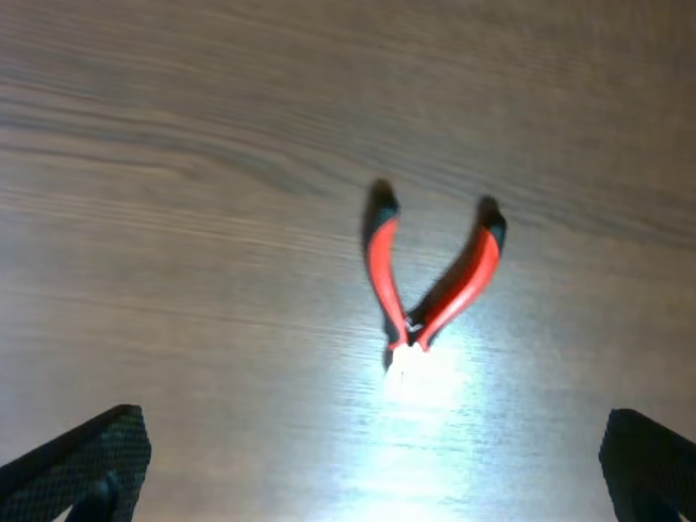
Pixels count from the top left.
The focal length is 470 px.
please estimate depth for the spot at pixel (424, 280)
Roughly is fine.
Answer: about 10 inches
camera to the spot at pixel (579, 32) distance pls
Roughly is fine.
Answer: about 8 inches
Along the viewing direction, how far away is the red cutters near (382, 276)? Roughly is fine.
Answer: about 9 inches
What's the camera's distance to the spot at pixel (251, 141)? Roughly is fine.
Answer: about 8 inches
